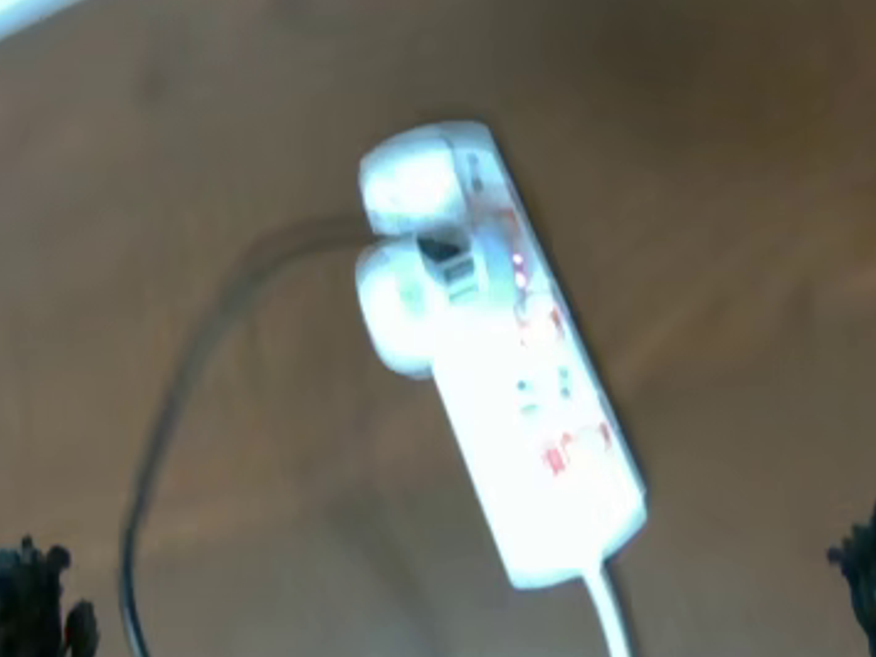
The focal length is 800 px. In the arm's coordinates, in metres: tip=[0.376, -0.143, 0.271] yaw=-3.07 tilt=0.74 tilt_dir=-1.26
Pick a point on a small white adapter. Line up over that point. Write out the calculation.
Small white adapter: at (460, 290)
Where the gripper would land: (563, 550)
Gap right in the picture ≈ -0.036 m
Gap up in the picture ≈ 0.107 m
Picture right, in the arm's axes = (cos(yaw), sin(yaw)) = (cos(-3.07), sin(-3.07)) = (-0.997, -0.072)
Picture up, in the arm's axes = (-sin(yaw), cos(yaw)) = (0.072, -0.997)
Move = gap right × picture right + gap up × picture up = -0.036 × (-0.997, -0.072) + 0.107 × (0.072, -0.997) = (0.044, -0.104) m
Target = tip + move = (0.376, -0.143) + (0.044, -0.104) = (0.420, -0.247) m
Distance to move = √(0.044² + (-0.104)²) = 0.113 m
Lined up already (within 0.02 m)? 0.113 ≥ 0.02, so no
